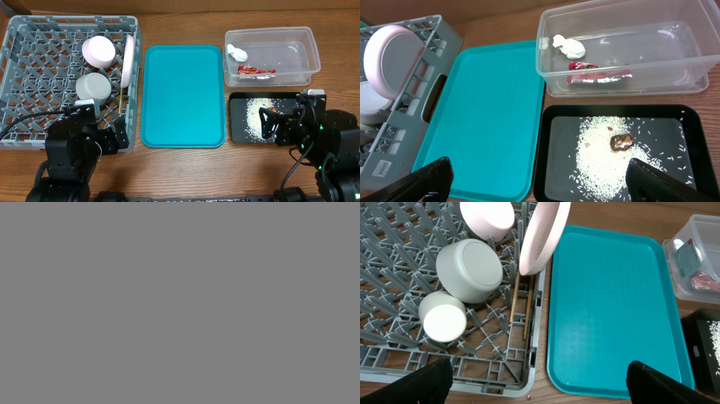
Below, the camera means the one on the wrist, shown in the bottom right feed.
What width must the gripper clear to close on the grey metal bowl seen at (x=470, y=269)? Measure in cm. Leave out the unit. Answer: 10.5
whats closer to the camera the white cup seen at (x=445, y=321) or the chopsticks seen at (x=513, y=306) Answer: white cup
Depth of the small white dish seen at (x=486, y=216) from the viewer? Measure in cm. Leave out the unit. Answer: 35.3
